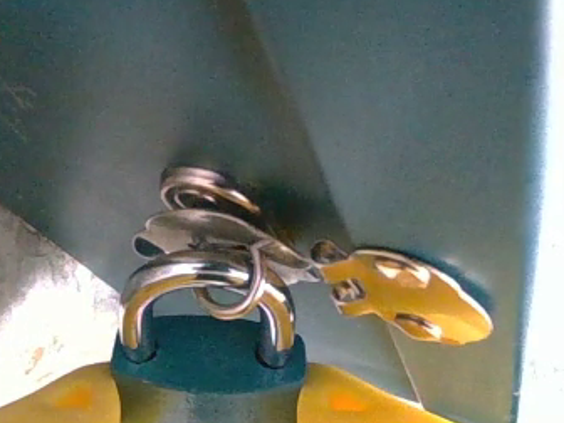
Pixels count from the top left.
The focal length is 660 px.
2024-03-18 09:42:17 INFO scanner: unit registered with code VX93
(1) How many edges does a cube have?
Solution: A cube has twelve edges.
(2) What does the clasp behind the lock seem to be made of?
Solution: Shiny metal
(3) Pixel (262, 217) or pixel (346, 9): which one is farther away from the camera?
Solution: Pixel (262, 217).
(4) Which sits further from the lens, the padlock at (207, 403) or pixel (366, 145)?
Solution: The padlock at (207, 403).
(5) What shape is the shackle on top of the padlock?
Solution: The shackle is curved like an upside-down U.
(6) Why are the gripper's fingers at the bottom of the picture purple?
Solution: They aren't purple; they're yellow.
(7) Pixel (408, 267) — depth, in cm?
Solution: 7 cm.
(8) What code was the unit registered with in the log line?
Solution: VX93
